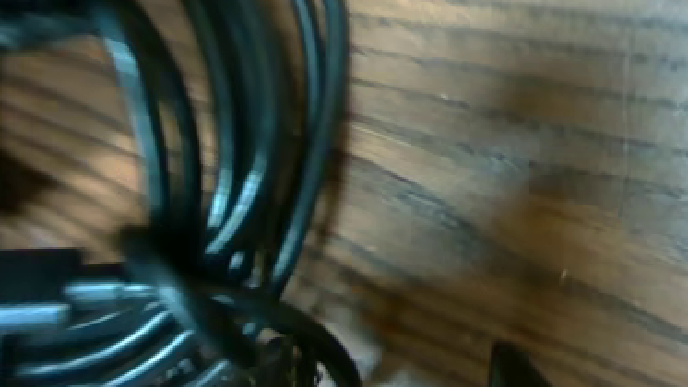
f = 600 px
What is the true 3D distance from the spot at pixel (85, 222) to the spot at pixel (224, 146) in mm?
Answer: 44 mm
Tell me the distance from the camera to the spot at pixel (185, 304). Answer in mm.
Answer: 102 mm
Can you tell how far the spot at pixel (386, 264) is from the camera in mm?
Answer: 111 mm
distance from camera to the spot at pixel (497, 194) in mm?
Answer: 103 mm
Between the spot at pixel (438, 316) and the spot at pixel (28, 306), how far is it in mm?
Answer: 67 mm
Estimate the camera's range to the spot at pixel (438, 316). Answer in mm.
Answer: 108 mm
